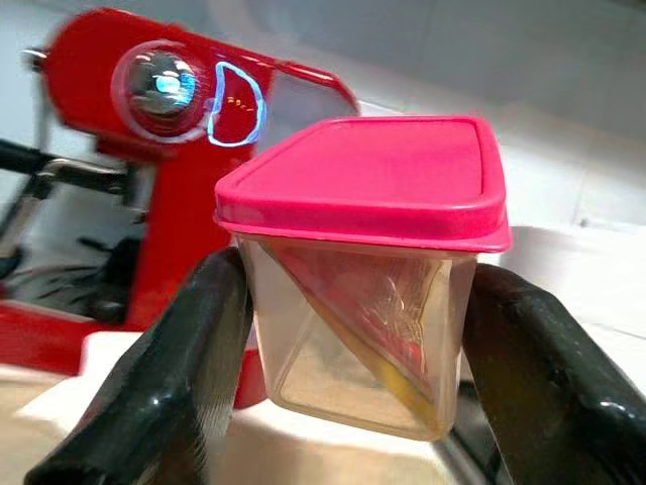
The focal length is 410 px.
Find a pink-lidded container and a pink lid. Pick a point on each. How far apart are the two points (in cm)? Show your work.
Pink-lidded container: at (361, 219), depth ≈ 7.7 cm
Pink lid: at (411, 182), depth ≈ 8.5 cm
Offset across the image ≈ 1.4 cm
Depth offset = 8.5 − 7.7 = 0.8 cm
Total distance = √(offset across the image² + depth offset²) = √(1.4² + 0.8²) = 1.6 cm
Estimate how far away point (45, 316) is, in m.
0.315
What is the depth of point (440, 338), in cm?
9.1
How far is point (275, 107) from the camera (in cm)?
31.3
